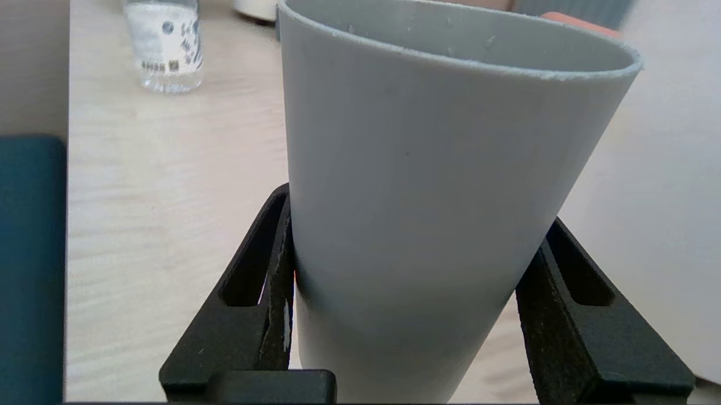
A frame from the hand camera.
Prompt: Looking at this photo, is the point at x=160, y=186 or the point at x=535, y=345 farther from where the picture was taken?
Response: The point at x=160, y=186 is the farther one.

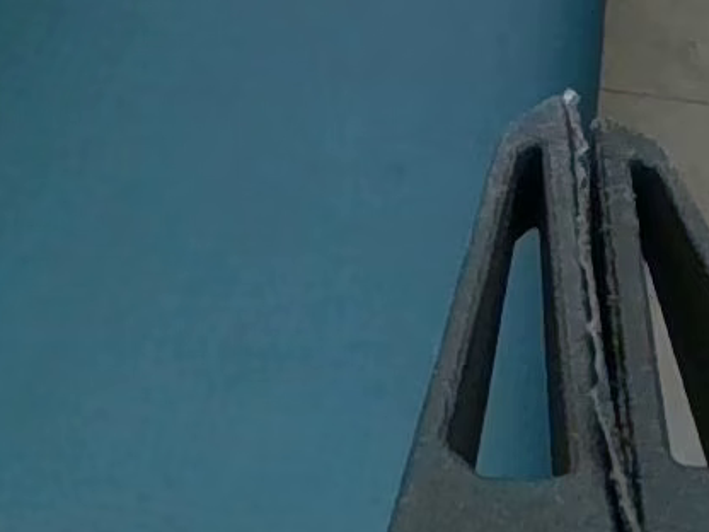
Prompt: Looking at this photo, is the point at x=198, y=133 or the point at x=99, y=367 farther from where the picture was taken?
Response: The point at x=198, y=133 is the farther one.

